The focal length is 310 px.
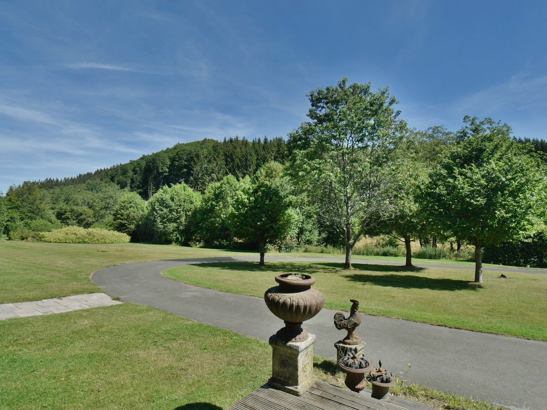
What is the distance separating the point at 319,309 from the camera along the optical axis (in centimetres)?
437

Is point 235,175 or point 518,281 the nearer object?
point 518,281

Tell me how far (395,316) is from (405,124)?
14875mm

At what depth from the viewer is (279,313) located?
170 inches

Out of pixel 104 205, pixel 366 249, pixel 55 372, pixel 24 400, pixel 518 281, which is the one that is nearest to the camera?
pixel 24 400

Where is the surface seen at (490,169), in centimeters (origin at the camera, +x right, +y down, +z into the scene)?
(994, -162, 1496)

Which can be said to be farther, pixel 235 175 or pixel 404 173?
pixel 235 175

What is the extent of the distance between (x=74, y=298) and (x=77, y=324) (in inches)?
148

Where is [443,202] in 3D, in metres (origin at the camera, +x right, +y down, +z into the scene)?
(8.33, -0.13, 15.91)

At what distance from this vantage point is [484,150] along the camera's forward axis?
1703 cm

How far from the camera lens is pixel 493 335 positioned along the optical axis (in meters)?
8.23

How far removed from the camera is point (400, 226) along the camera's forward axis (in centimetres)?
2170

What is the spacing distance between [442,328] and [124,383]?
7933 millimetres

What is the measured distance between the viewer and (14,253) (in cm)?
2675

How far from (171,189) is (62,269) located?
37091mm

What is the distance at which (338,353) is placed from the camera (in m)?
5.95

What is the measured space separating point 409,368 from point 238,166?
74090 mm

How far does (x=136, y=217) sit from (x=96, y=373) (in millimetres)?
54436

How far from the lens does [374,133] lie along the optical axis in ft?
68.1

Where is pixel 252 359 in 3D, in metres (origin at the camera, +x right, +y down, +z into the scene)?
(-0.45, 3.19, 6.43)

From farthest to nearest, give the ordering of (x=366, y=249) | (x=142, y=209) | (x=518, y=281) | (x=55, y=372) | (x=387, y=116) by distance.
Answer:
1. (x=142, y=209)
2. (x=366, y=249)
3. (x=387, y=116)
4. (x=518, y=281)
5. (x=55, y=372)

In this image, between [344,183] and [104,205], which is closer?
[344,183]

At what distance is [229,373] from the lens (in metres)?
5.79
